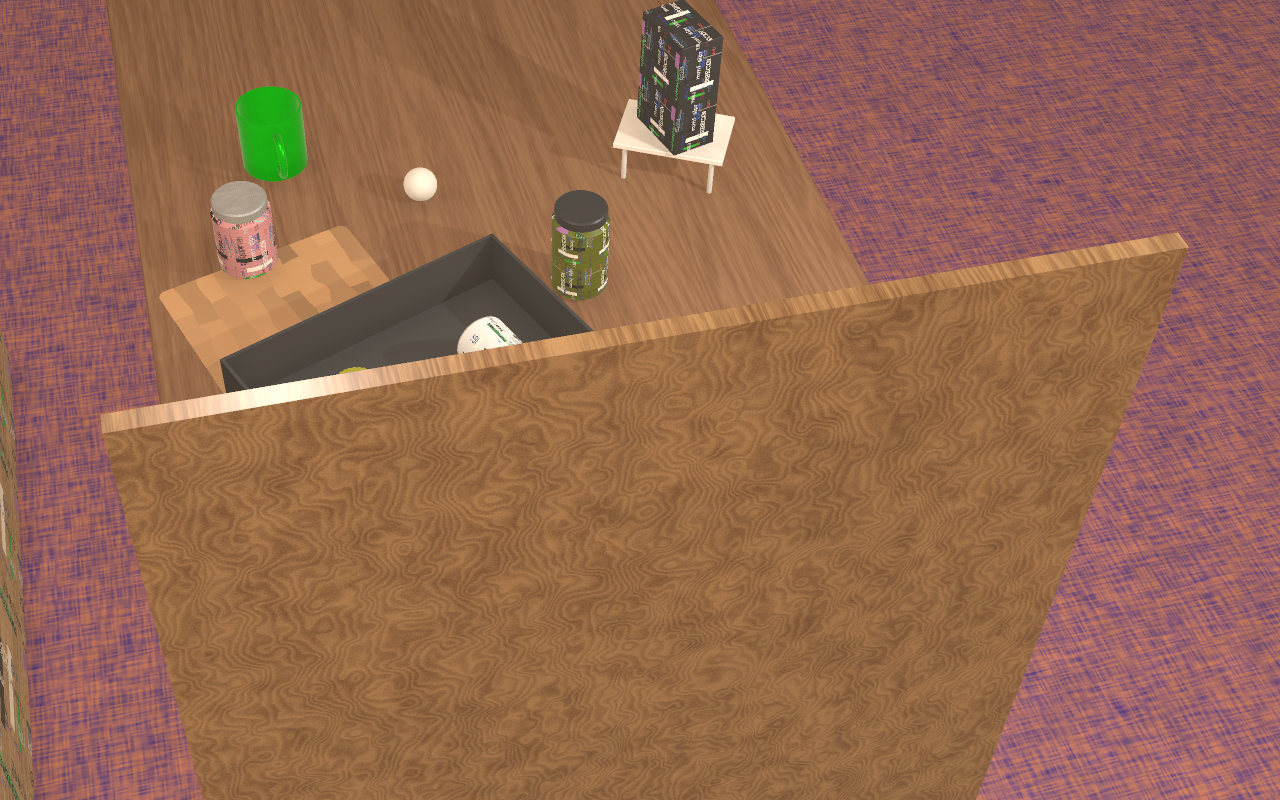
distance from the ball at pixel (420, 184) to the jar at pixel (243, 230) is roughly 26 cm
The distance between the lens and the box at pixel (679, 76) is 216 cm.
The distance from the camera to pixel (1066, 1) is 426 cm.
